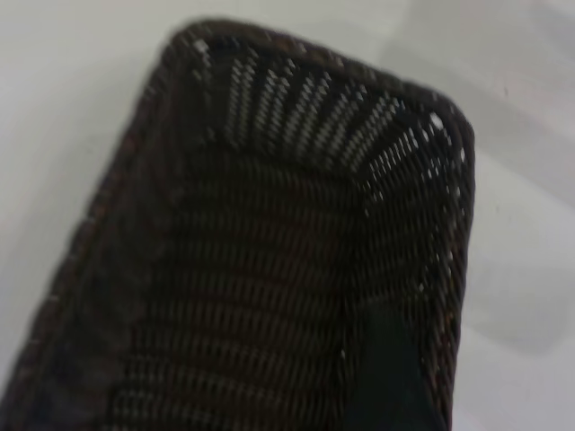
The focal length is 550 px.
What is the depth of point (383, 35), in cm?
52.8
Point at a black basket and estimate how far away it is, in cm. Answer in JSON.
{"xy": [252, 270], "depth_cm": 38.7}
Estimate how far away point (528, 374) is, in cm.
40.6
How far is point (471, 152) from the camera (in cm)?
32.8
